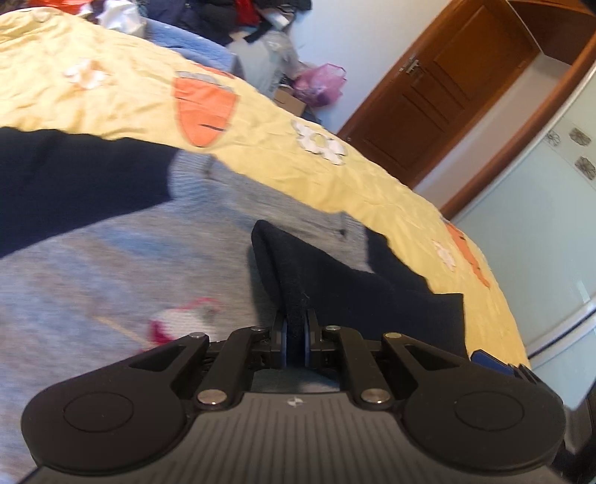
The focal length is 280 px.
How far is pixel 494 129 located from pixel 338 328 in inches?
98.66

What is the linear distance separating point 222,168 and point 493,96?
8.494 ft

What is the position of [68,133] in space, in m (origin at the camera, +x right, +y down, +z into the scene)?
(-0.182, -0.093, 0.155)

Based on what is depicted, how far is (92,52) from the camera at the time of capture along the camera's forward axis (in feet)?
0.74

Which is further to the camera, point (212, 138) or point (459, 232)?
point (459, 232)

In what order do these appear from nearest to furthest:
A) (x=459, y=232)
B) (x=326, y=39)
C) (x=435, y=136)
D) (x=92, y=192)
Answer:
(x=92, y=192)
(x=459, y=232)
(x=326, y=39)
(x=435, y=136)

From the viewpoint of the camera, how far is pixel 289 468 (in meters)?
0.04

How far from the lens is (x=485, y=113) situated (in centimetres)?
178.7

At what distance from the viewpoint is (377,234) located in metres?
0.32

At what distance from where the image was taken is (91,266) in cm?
12.6

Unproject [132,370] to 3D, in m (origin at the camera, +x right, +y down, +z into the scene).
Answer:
(-0.045, 0.034, 0.062)

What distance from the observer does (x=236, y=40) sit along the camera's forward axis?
1.16 meters

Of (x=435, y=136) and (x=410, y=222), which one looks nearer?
(x=410, y=222)

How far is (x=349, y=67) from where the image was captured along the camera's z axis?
5.627ft

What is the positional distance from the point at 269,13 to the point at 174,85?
1.37m

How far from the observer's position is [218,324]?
0.513 feet

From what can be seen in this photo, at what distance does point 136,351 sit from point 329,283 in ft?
0.43

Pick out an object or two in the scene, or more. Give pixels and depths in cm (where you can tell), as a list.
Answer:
- pale glass wardrobe panel [540, 223]
- pink bag [320, 84]: 154.4 cm
- small grey sweater [112, 268]: 13.4 cm
- yellow bed cover [112, 104]: 20.4 cm
- wooden door [447, 93]: 172.9 cm
